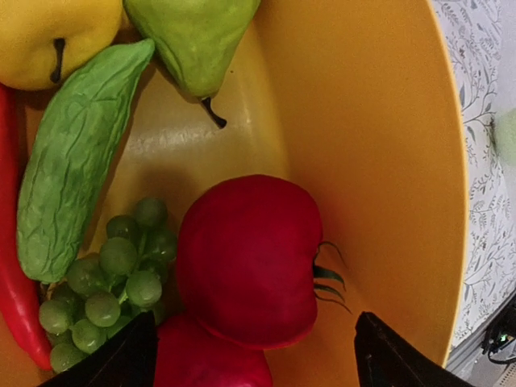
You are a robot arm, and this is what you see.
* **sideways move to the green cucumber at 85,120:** left by 7.2cm
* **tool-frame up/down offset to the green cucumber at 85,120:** up by 7.1cm
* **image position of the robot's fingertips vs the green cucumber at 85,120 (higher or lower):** lower
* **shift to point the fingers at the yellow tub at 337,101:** right by 3.2cm, up by 7.5cm
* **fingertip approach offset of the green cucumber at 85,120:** 3.8cm
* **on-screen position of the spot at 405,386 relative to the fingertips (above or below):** below
